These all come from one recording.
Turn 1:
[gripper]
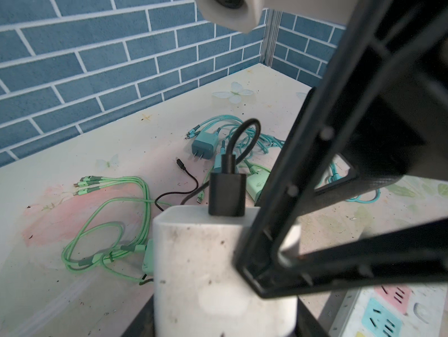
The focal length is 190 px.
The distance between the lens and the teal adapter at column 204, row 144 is 370 mm.
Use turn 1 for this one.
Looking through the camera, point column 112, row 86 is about 439 mm away.
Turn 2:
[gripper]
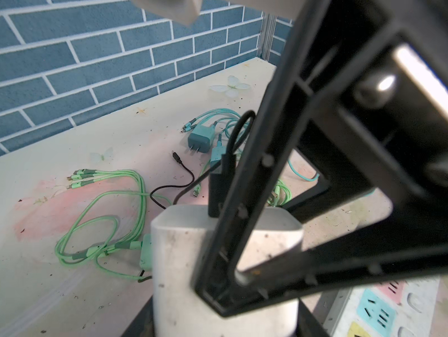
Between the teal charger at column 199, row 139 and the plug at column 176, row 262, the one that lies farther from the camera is the teal charger.
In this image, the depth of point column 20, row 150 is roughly 355 mm.
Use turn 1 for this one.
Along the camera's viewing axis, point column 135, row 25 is 411 mm out.
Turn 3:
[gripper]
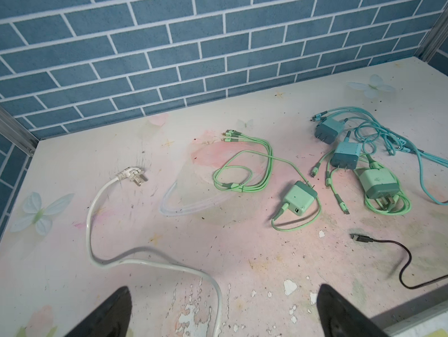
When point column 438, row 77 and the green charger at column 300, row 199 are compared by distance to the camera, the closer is the green charger at column 300, row 199.
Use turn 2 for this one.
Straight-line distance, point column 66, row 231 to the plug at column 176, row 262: 299 mm.
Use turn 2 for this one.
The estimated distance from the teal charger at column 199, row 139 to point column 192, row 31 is 316 mm.
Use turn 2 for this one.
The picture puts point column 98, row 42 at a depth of 388 mm.
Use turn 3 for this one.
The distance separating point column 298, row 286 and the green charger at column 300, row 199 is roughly 126 mm.
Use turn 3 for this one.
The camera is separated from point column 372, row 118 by 450 mm.
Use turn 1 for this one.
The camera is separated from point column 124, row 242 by 267 mm.
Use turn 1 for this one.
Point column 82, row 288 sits 227 mm from the camera.
